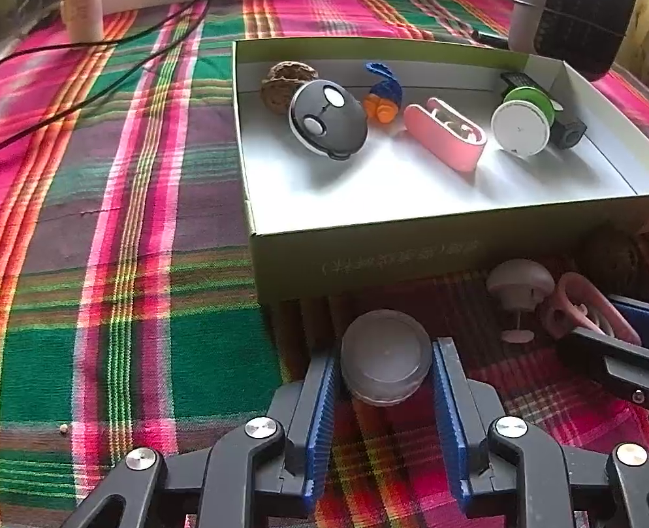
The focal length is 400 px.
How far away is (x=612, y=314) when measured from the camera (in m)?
0.128

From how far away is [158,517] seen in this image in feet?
0.202

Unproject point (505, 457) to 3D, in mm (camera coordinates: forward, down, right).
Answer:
(69, 40, 35)

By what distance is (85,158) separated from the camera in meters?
0.182

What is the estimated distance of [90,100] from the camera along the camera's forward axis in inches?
8.13

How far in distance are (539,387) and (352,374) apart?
0.073 metres

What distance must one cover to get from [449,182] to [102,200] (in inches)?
6.53

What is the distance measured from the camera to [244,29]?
28.4cm

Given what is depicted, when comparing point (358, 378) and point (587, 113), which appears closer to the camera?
point (358, 378)

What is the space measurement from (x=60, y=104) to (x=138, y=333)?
18.6cm

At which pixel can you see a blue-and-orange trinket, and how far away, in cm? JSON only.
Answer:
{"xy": [382, 100], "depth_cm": 20.4}

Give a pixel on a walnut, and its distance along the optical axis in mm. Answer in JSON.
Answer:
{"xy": [288, 79], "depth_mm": 186}

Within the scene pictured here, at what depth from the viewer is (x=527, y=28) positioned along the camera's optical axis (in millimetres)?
269

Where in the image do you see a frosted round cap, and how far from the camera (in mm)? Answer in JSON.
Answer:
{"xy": [386, 357], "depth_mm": 111}

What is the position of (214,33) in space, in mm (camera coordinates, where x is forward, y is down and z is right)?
(278, -182, -95)

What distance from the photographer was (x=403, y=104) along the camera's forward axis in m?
0.226

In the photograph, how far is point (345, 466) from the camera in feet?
0.362

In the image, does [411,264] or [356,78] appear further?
[356,78]

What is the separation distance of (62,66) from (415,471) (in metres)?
0.353

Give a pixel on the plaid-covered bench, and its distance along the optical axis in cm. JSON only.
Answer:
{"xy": [58, 327], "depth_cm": 12.8}

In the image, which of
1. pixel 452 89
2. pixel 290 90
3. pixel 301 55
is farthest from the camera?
pixel 452 89
